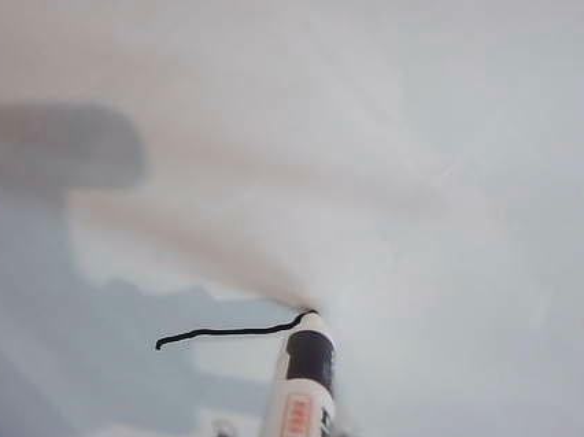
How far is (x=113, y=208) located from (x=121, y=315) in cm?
4.7

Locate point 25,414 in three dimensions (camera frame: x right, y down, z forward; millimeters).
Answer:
(-126, 93, 311)

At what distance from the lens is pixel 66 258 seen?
9.44 inches

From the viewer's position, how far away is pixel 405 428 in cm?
21.2

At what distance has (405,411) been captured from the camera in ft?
0.686

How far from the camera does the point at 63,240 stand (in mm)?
236

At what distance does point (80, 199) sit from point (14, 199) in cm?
3.1

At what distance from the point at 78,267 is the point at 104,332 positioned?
30 mm

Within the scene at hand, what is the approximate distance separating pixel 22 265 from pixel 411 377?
156 millimetres

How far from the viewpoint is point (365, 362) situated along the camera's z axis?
20.8cm

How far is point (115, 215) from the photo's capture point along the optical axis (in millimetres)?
220

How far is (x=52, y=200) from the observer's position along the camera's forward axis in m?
0.228

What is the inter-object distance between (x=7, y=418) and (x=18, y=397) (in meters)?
0.024

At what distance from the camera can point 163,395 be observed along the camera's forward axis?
256 mm

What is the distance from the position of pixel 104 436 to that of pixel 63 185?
0.417ft

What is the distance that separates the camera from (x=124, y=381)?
262mm

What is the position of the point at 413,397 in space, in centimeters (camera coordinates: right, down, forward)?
(4.0, 6.0, 20.6)

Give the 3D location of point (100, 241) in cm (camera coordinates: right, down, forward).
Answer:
(-6.8, 0.8, 22.8)
